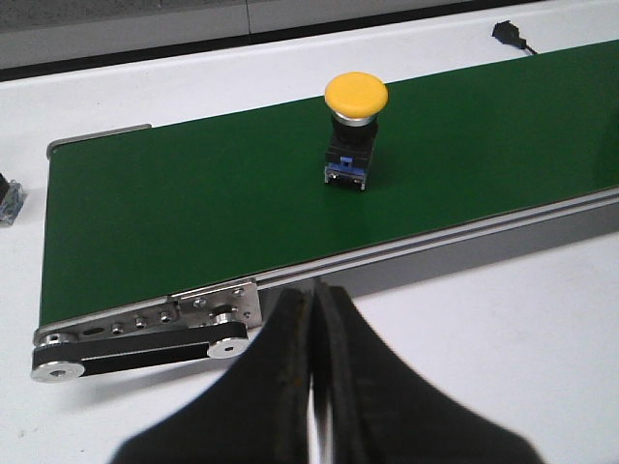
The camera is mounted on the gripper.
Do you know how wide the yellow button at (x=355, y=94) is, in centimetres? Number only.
3.6
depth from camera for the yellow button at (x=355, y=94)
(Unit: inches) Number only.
10.8
